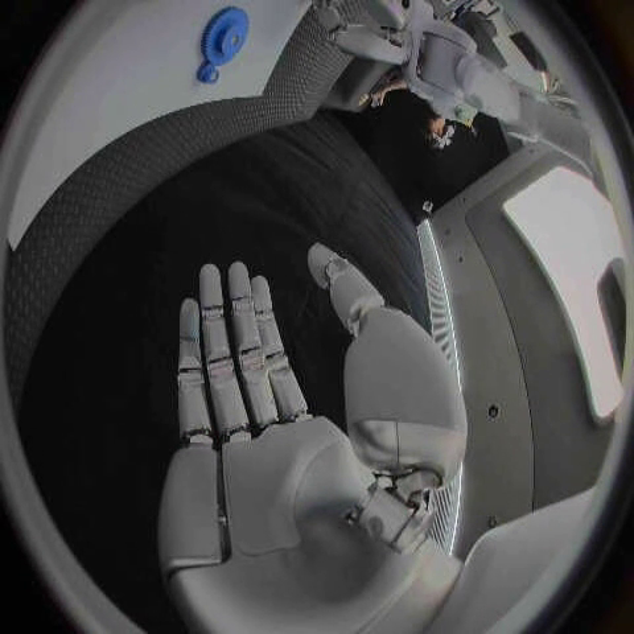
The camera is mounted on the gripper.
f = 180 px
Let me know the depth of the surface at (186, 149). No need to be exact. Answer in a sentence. The depth of the surface at (186, 149) is 17 cm.
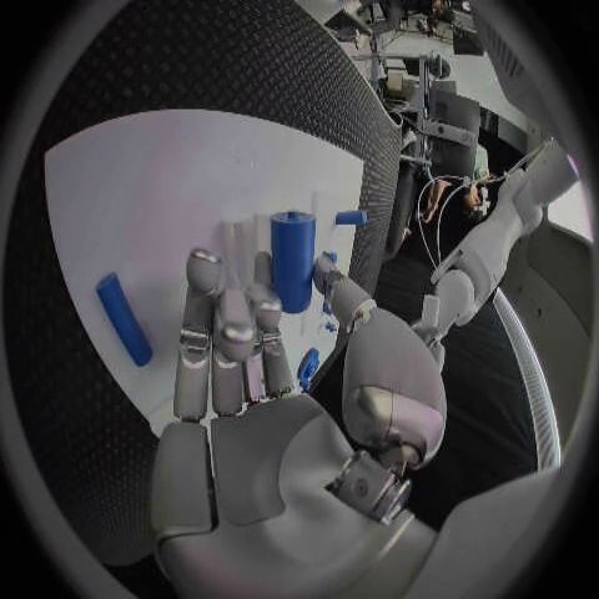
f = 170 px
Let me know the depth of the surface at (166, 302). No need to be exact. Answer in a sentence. The depth of the surface at (166, 302) is 10 cm.
